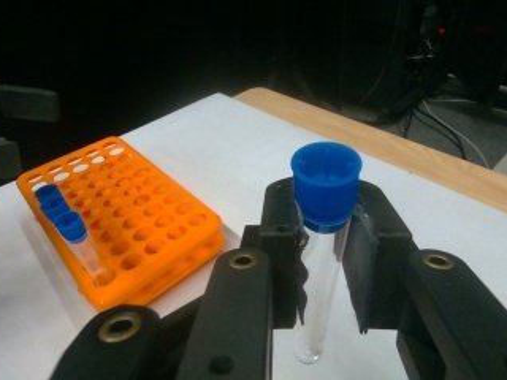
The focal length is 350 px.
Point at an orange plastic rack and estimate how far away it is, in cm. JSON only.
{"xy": [154, 228], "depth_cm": 31.5}
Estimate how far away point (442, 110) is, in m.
1.826
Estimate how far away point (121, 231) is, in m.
0.314
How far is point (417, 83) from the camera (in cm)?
178.0
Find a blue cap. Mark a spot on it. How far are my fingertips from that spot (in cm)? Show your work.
Where the fingertips would meet: at (313, 209), depth ≈ 11.2 cm
Blue cap: at (325, 162), depth ≈ 7.6 cm
Ahead = object depth - fingertip depth = 7.6 - 11.2 = -3.6 cm
Right of the fingertips ≈ 0.0 cm
Down from the fingertips ≈ -1.2 cm
Total distance = √(ahead² + right² + down²) = √((-3.6)² + 0.0² + (-1.2)²) = 3.8 cm
